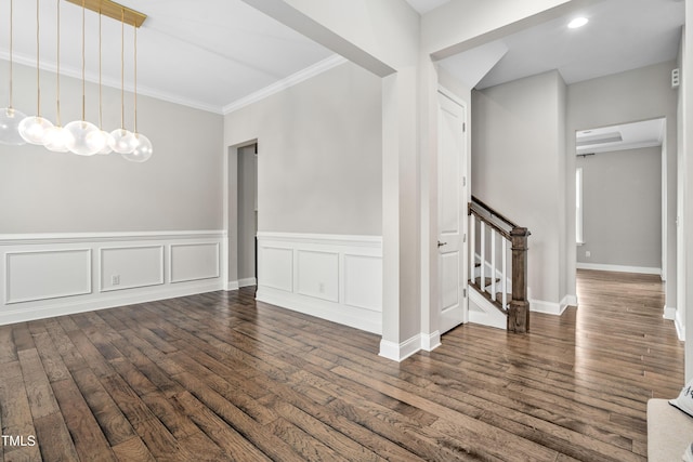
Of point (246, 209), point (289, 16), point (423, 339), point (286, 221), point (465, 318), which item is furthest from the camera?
point (246, 209)

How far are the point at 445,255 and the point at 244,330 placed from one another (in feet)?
7.02

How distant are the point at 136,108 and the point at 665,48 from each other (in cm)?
626

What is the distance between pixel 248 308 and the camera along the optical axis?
14.2ft

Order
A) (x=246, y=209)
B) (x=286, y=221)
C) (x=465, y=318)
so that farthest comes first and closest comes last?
(x=246, y=209) → (x=286, y=221) → (x=465, y=318)

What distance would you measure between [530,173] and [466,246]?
145 cm

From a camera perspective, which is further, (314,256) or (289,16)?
(314,256)

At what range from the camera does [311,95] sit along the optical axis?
4.04 m

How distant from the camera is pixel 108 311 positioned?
4.22m

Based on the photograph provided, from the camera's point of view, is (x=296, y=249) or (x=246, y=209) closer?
(x=296, y=249)

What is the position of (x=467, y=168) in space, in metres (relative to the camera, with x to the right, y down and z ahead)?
(1.33, -0.69, 3.77)

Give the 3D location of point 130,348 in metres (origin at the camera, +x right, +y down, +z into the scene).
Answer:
(-1.86, 1.02, 2.96)

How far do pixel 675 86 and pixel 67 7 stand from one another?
588 centimetres

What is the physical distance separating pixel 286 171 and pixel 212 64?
1.46 m

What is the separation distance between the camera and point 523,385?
2.26m

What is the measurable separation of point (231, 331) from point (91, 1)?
3112mm

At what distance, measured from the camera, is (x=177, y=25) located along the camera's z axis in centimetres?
315

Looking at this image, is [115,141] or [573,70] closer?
[115,141]

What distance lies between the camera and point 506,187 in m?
4.49

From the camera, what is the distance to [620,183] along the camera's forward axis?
7.42 metres

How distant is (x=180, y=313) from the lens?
4.12 m

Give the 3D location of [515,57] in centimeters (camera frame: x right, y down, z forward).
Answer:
(188, -193, 381)

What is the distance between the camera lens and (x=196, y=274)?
5.25m
